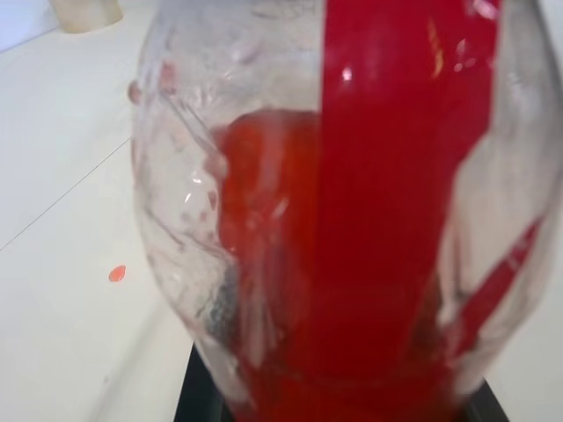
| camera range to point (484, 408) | 6.8 cm. |
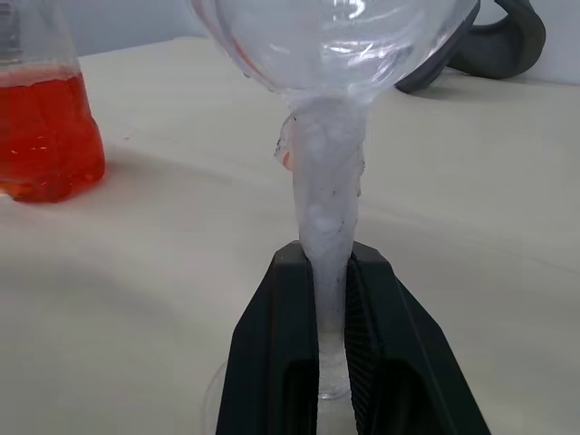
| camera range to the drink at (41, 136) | 20.8 cm. |
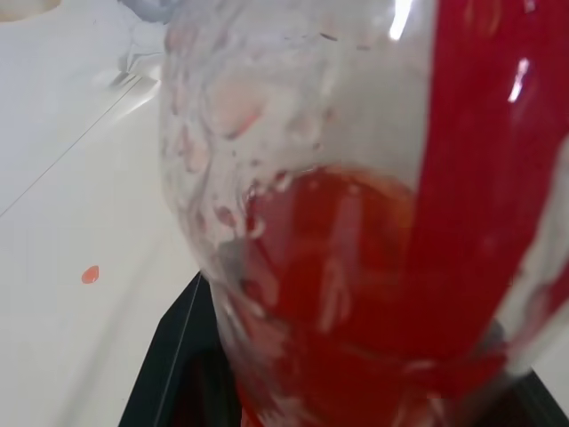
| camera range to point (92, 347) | 16.6 cm. |
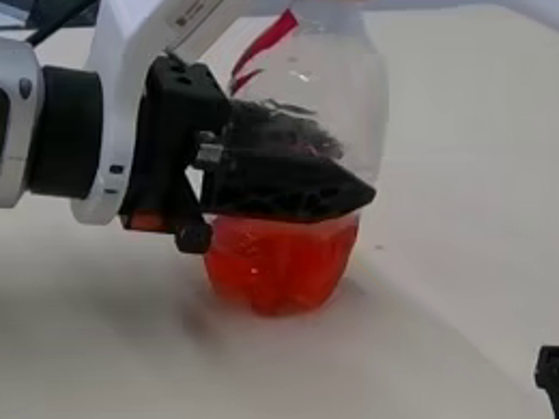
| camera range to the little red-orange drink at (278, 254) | 35.5 cm. |
